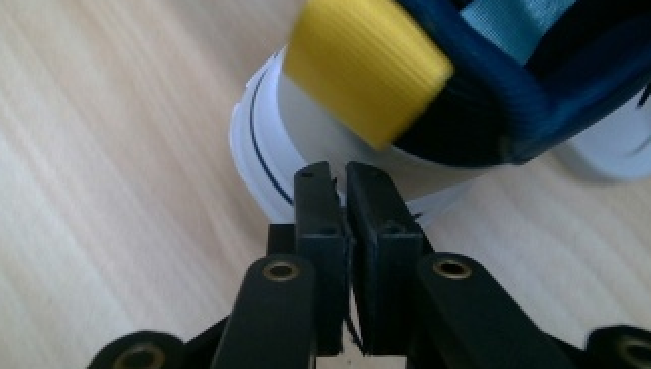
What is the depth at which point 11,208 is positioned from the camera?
0.506ft

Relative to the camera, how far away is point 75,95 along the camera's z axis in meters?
0.164

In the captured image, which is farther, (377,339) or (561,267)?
(561,267)

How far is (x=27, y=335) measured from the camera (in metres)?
0.148

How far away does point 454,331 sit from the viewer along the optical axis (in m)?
0.058

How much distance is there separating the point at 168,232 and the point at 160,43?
77 mm

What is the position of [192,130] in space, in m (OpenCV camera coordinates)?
(-0.052, -0.021, 0.169)

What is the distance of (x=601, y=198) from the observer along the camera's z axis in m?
0.187

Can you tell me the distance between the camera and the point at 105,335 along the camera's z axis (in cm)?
15.2

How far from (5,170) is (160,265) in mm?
69

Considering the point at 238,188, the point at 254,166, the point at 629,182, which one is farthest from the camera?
the point at 629,182

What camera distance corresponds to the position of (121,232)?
15.9cm

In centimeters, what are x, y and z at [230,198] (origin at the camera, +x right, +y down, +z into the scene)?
(-3.6, 0.5, 16.6)

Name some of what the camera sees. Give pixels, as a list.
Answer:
- sneaker [500,55]

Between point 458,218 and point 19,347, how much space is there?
6.61 inches

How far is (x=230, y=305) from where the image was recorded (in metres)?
0.160

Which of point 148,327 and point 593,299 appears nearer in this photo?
point 148,327

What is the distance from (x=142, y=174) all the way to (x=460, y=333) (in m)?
0.139
